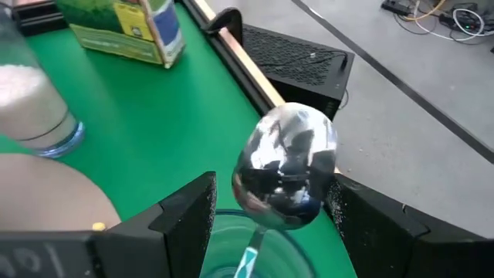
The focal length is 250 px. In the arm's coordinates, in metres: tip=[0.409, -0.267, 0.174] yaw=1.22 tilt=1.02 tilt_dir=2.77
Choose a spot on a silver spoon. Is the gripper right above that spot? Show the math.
Silver spoon: pixel (287, 167)
Spot straight below the gripper: (274, 182)
Gap right in the image ≈ 0.004 m
Gap up in the image ≈ -0.001 m
Image right, in the arm's axes = (cos(yaw), sin(yaw)) = (cos(1.22), sin(1.22)) = (0.344, 0.939)
Image up, in the arm's axes = (-sin(yaw), cos(yaw)) = (-0.939, 0.344)
Move = gap right · image right + gap up · image up = 0.004 · (0.344, 0.939) + (-0.001) · (-0.939, 0.344) = (0.002, 0.003) m
Target = tip + move = (0.409, -0.267) + (0.002, 0.003) = (0.411, -0.264) m
Length of the move = √(0.002² + 0.003²) = 0.004 m
Lined up (within 0.02 m)? 0.004 < 0.02, so yes
